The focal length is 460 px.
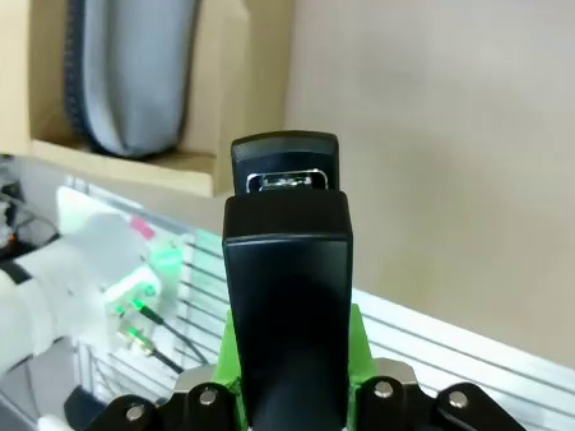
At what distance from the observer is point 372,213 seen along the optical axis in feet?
1.054

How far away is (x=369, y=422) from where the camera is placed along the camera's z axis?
0.096 meters

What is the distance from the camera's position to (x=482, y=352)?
1.519ft

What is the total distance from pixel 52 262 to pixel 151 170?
30.4cm

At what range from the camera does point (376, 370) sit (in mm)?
115

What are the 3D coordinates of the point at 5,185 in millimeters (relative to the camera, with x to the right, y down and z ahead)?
(-1462, -161, 2106)

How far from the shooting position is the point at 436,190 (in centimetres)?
29.8

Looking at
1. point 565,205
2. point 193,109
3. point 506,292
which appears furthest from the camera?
point 193,109

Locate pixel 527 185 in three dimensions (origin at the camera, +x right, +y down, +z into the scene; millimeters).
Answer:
(154, -19, 271)

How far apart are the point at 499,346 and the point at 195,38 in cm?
42.4

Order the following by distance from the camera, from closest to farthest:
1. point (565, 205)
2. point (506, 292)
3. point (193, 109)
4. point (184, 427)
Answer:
point (184, 427)
point (565, 205)
point (506, 292)
point (193, 109)

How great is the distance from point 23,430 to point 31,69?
12.884 ft

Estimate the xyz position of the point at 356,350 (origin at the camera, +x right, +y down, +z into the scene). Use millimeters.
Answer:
(19, 37, 123)

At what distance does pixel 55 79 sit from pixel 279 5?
0.640 ft

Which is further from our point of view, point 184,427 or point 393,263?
point 393,263

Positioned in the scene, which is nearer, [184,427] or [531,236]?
[184,427]

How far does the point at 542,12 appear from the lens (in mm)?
236

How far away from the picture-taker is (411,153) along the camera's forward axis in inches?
11.75

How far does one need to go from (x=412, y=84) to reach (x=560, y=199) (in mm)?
122

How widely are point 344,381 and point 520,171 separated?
0.219 meters

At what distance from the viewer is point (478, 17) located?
0.255 meters

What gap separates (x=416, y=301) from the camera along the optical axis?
0.326 meters

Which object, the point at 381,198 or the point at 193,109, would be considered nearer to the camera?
the point at 381,198
